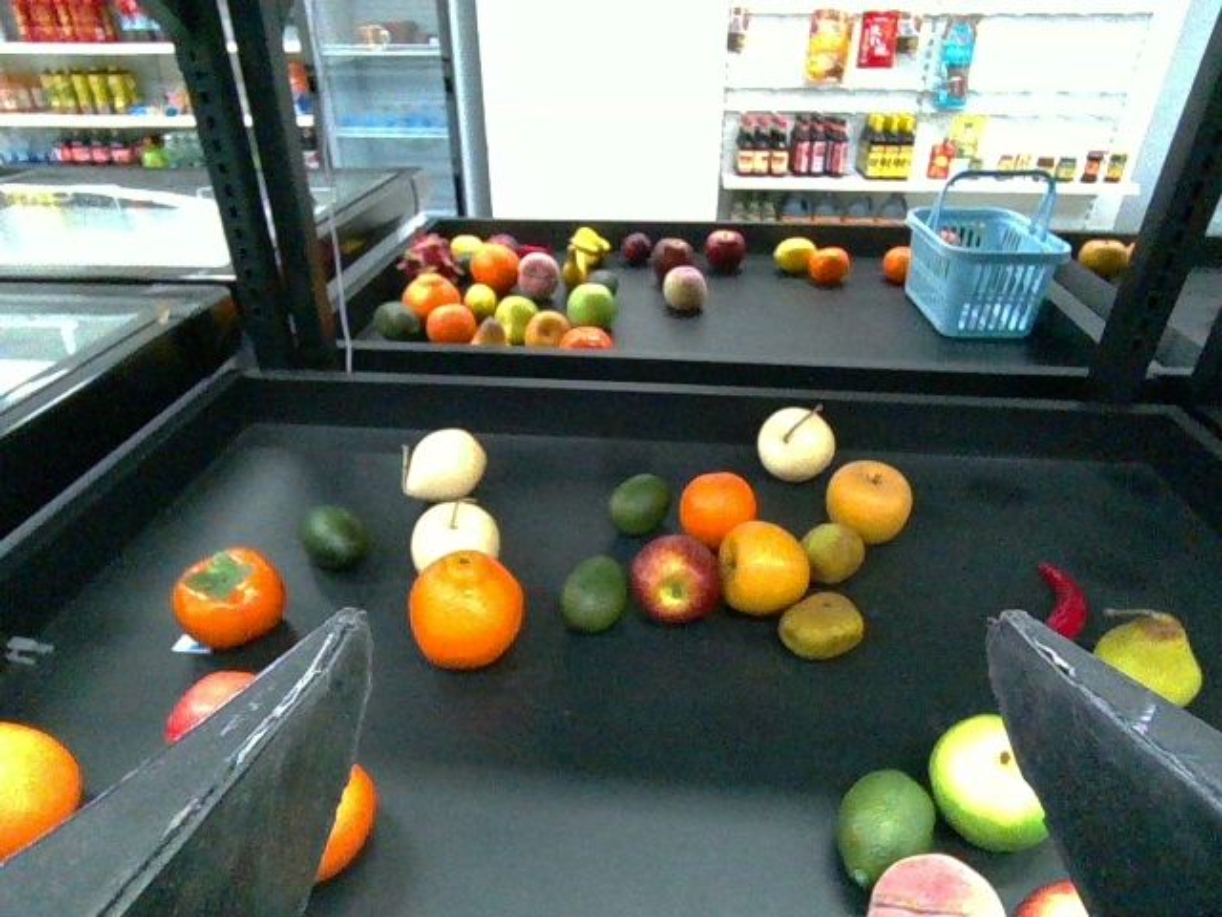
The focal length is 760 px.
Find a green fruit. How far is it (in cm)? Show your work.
Location: (883, 824)
Edges: (838, 850), (927, 794)
Size in pixels = sqrt((927 - 838)**2 + (850 - 794)**2) = 105 px
Real size ~ 7.1 cm
Distance = focal length * real size / size in pixels = 760 * 7.1 / 105 = 51.4 cm
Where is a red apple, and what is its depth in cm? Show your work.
Location: (673, 579)
Edges: (666, 535), (683, 621)
Size in pixels = sqrt((683 - 666)**2 + (621 - 535)**2) = 88 px
Real size ~ 8.1 cm
Distance = focal length * real size / size in pixels = 760 * 8.1 / 88 = 70.0 cm
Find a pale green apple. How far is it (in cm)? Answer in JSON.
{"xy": [993, 780], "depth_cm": 50.0}
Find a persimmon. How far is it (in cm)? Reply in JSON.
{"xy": [226, 598], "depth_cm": 64.7}
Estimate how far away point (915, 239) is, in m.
1.74
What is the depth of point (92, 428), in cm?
83.7
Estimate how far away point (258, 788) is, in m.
0.07
